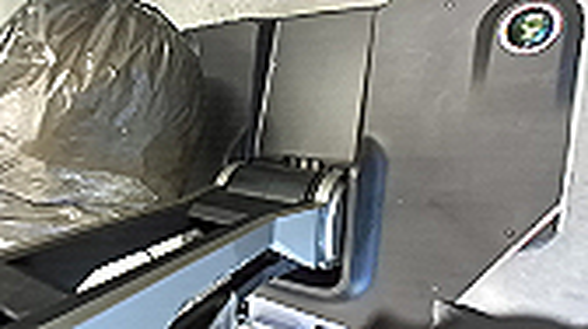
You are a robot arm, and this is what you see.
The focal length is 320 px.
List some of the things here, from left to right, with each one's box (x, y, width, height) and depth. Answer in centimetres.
1. clear plastic bag: [0, 0, 206, 248]; 34.0 cm
2. gray plastic panel: [186, 21, 73, 157]; 53.3 cm
3. gray plastic panel: [259, 10, 115, 151]; 50.5 cm
4. gray plastic panel: [262, 0, 319, 329]; 37.2 cm

